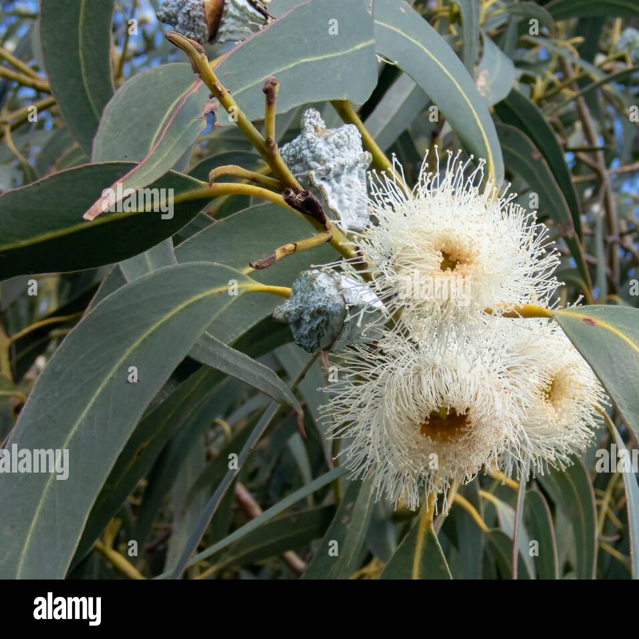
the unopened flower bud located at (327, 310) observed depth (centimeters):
23.1
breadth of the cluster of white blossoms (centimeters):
5.7
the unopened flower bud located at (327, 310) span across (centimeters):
2.1
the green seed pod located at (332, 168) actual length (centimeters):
2.5
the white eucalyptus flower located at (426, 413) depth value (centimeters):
26.5
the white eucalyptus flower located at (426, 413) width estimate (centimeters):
4.5
